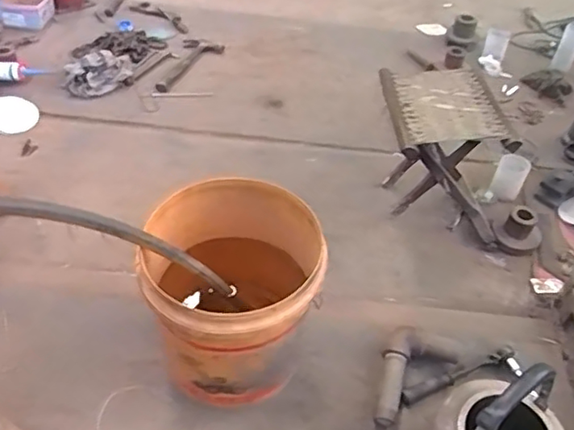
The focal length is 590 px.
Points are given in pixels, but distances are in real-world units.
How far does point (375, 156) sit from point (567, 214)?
21.30 inches

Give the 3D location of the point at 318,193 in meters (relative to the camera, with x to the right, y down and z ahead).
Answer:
(0.085, -0.058, 1.613)

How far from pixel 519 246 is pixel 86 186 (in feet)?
3.562

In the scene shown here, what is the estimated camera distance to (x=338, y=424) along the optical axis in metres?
1.109

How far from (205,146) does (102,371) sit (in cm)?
75.4

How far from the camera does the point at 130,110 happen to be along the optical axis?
1848mm

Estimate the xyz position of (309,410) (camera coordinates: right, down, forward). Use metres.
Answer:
(0.042, 0.370, 1.122)

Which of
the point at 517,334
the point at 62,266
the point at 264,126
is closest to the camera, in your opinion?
the point at 517,334

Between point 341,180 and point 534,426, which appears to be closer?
point 534,426

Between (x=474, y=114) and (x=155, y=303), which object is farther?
(x=474, y=114)

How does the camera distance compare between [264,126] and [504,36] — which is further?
[504,36]

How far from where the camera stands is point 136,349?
1.192 meters

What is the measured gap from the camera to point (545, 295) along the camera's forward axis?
4.498 ft

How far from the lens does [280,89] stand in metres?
1.945

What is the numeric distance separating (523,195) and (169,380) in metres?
1.059

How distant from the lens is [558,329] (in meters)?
1.308

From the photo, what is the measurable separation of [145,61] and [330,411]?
1416 millimetres

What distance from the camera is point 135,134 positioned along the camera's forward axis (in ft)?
5.721

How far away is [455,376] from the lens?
1184 millimetres

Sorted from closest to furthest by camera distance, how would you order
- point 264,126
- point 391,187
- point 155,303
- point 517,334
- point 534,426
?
1. point 155,303
2. point 534,426
3. point 517,334
4. point 391,187
5. point 264,126

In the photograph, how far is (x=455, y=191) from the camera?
57.89 inches

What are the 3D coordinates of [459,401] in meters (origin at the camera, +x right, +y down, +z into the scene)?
(0.287, 0.310, 0.975)

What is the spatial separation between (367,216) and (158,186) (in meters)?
0.548
